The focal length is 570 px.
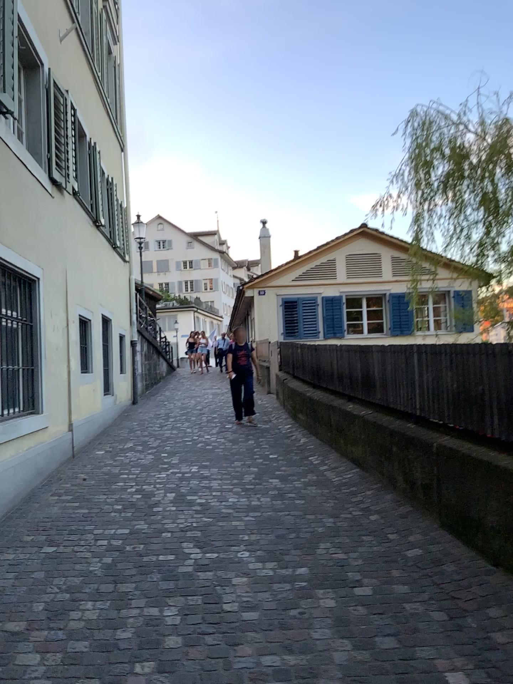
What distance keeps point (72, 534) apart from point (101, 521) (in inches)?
12.2

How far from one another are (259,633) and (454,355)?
2.23 metres

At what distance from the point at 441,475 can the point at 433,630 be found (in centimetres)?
144

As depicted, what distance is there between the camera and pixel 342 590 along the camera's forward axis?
3.15 meters

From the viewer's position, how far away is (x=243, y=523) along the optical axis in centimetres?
427

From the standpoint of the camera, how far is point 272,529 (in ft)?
13.6

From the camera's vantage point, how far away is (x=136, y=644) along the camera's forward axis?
2629 mm

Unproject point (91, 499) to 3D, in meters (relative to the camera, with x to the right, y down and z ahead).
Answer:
(-1.39, 1.39, 4.80)

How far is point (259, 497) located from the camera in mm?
4973

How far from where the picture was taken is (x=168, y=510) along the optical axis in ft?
15.0

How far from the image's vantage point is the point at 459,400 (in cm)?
387

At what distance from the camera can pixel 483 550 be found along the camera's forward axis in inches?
134

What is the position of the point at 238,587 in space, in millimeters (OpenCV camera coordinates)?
(-98, 1417, 3182)

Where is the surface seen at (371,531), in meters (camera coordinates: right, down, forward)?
(0.83, 1.41, 4.07)

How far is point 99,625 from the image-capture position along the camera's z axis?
9.14 feet
